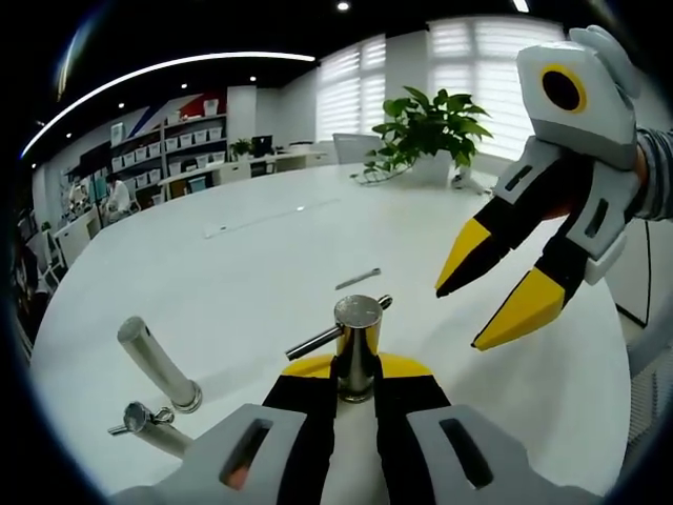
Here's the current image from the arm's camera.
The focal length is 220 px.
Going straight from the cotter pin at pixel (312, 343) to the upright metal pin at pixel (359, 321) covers 2.0 centimeters.
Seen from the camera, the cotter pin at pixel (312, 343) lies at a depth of 7.8 centimeters.
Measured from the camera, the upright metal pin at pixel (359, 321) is 8.5 centimeters away.
